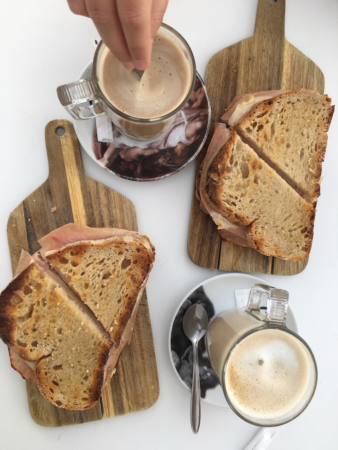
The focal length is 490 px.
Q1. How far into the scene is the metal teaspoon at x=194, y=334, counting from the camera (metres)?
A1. About 0.485 m from the camera.

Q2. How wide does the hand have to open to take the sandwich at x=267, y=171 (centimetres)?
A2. It's about 11.7 cm across.

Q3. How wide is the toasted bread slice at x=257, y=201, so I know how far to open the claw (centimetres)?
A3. Just about 6.6 cm.

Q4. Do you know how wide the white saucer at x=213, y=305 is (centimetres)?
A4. I'd say 12.5 cm.

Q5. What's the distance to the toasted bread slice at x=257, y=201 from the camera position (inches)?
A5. Approximately 19.2 in.

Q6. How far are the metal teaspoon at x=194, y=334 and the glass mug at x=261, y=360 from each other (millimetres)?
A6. Looks like 72 mm.

